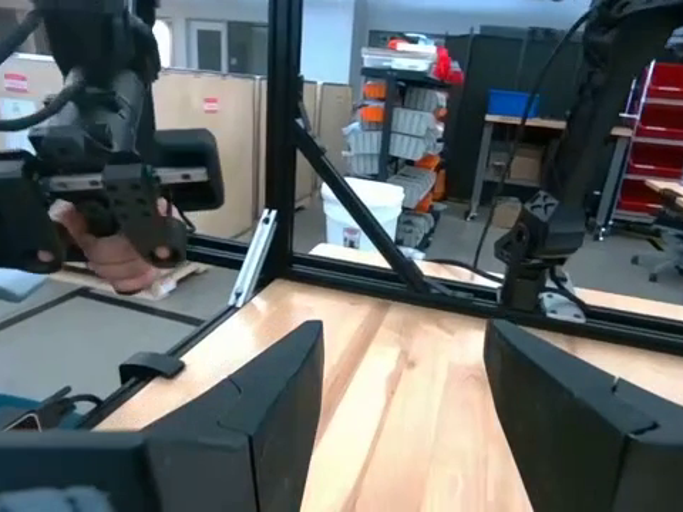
How far into the scene is the spot at column 12, row 420, counting from the camera? Tell me briefly.
0.33 meters from the camera.
Could you work out the distance between the spot at column 322, row 32 and the spot at column 235, row 231? Answer in a sentence.
It's about 2.41 meters.
How far from the camera would you say the spot at column 353, row 34 is? Tell me briefly.
Maybe 4.39 meters.
how far apart the spot at column 244, row 340 and the spot at column 353, row 34
Answer in a sentence.
I'd say 4.44 meters.
is the spot at column 648, row 270 closer than 6.9 meters to the camera
yes
How far does the camera sit from the spot at column 322, row 32? Tell me briefly.
4.31 meters.
Looking at this photo, what's the depth of the spot at column 625, row 354? Tell me briefly.
0.56 meters.
What is the distance between the camera and the spot at column 244, row 340? Tell me briefly.
0.54 meters, roughly.
